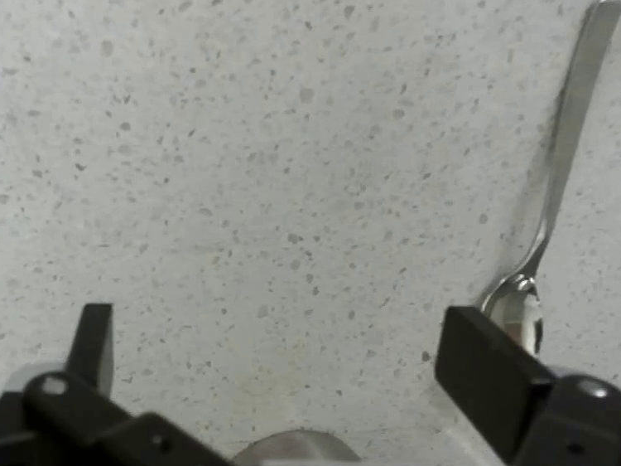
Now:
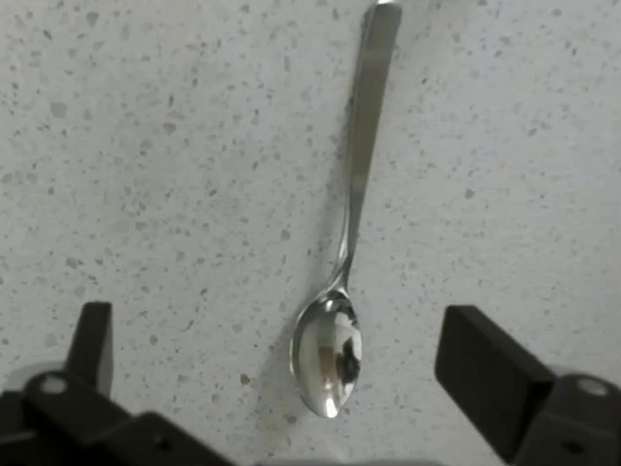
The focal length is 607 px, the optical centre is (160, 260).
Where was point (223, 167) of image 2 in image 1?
[439, 152]
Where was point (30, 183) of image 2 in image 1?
[270, 163]
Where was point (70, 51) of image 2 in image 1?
[325, 41]
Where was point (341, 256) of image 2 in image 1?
[537, 240]
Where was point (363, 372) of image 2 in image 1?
hidden
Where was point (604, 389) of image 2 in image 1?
on the gripper
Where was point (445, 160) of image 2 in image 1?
out of view
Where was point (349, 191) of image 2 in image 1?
[547, 178]
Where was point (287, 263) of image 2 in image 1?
[481, 246]
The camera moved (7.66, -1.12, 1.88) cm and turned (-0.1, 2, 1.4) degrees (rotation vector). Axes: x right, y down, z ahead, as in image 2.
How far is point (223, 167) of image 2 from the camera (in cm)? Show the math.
Same point in image 1: (439, 152)
Lens distortion: small
Without the rotation = (439, 152) rotated by (0.1, -2, -1.4) degrees = (411, 146)
Disparity in x = 411 - 223 = 188 px
Pixels from centre = 411 - 160 = 251 px
Depth = (focal length * move right - pixels from centre * move ahead) / disparity = (607 * 7.66 - 251 * 1.88) / 188 = (4649.62 - 471.88) / 188 = 4177.74 / 188 = 22.2 cm
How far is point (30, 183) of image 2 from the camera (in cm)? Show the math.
Same point in image 1: (270, 163)
Lens distortion: small
Without the rotation = (270, 163) rotated by (0.1, -2, -1.4) degrees = (246, 160)
Disparity in x = 246 - 30 = 216 px
Pixels from centre = 246 - 160 = 86 px
Depth = (focal length * move right - pixels from centre * move ahead) / disparity = (607 * 7.66 - 86 * 1.88) / 216 = (4649.62 - 161.68) / 216 = 4487.94 / 216 = 20.8 cm
